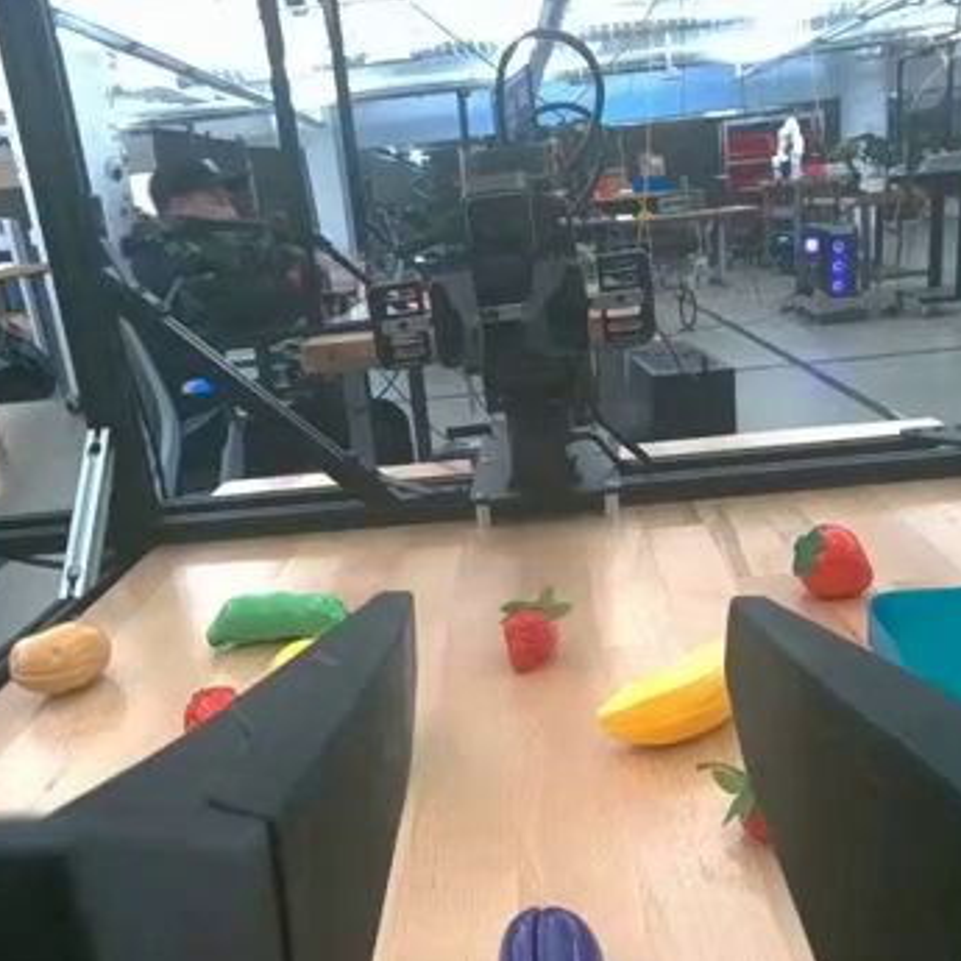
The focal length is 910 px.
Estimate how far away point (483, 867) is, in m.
0.366
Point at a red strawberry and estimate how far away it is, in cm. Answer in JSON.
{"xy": [533, 633], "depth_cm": 51.7}
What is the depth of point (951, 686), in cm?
41.7
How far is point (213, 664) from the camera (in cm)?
56.9
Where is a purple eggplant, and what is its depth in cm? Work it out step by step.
Position in the image: (544, 954)
Opposite edges: (502, 954), (600, 954)
Span in the image = 600 - 502 = 98 px
Real span ~ 3.1 cm
Distance = focal length * real span / span in the image = 910 * 3.1 / 98 = 28.8 cm
